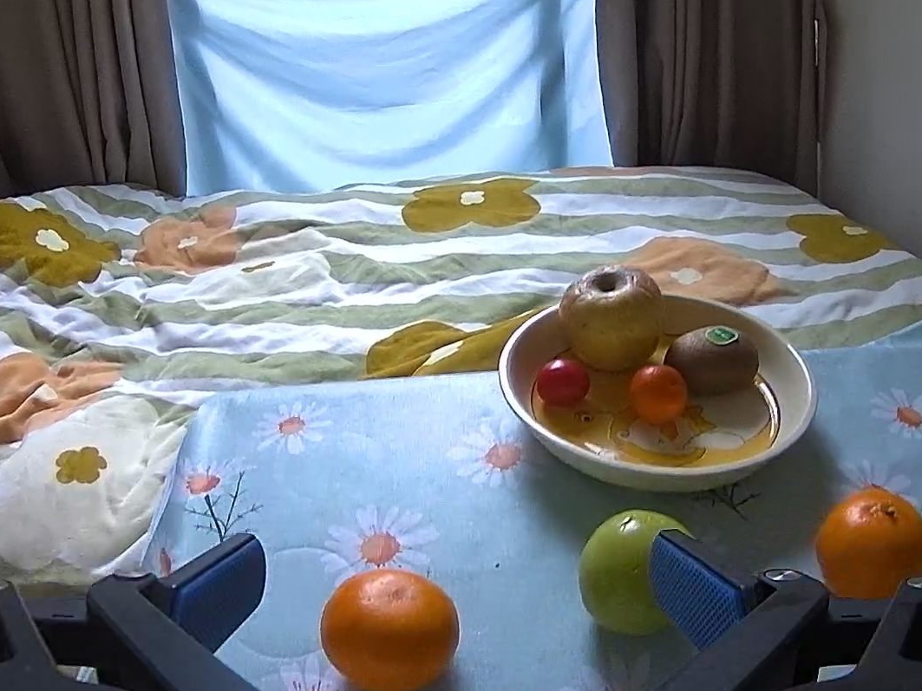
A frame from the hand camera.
**Question:** Standing equally far from each, which of the small orange fruit near [658, 394] or the yellow apple near [611, 318] would call for the longer focal length to fill the shot?
**Answer:** the small orange fruit

**Question:** If a list named the small orange fruit near [658, 394] as the bulky one and the yellow apple near [611, 318] as the compact one, would the list contain an error?
**Answer:** yes

**Question:** In the OpenGL convention, where the camera looks down the negative z axis, which object has the more negative z value, the green apple near [619, 574] or the red tomato near [563, 381]?
**Answer:** the red tomato

**Question:** After spinning the image a half circle, would the green apple near [619, 574] lie left or right of centre?
**Answer:** left

**Question:** After flipping this image so top swaps with bottom, is the green apple near [619, 574] on the right or left?
**Answer:** right

**Question:** Viewed from the camera, which direction does the red tomato near [563, 381] move if it trades places with the kiwi near [712, 361]: left or right?
**Answer:** right

